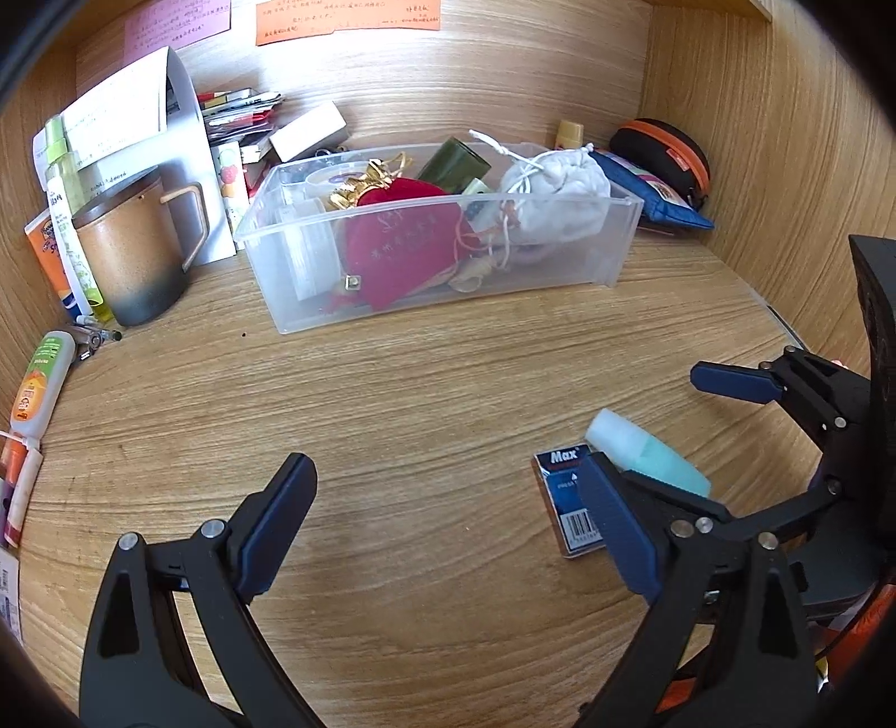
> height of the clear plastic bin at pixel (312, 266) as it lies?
7.3 cm
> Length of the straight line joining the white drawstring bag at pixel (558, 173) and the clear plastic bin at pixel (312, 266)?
15.3 cm
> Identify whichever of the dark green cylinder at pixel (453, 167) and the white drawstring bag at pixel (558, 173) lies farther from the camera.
the dark green cylinder
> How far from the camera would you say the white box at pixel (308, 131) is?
25.4 cm
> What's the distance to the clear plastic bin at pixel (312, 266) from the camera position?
17.0 cm
